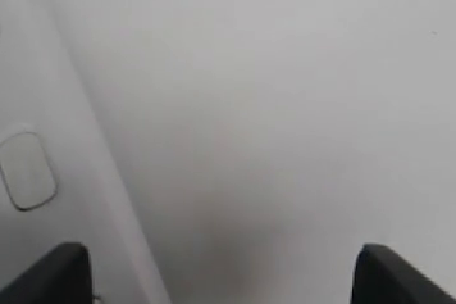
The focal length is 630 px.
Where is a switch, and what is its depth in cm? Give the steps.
Location: (22, 158)
Opposite edges: (13, 136), (38, 206)
Apparent span = √((38 - 13)² + (206 - 136)²) = 74 px
Actual span ≈ 1.8 cm
Depth = focal length · actual span / apparent span = 630 · 1.8 / 74 = 15.3 cm
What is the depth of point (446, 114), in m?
0.171
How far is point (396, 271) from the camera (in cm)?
10.4
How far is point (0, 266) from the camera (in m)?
0.149
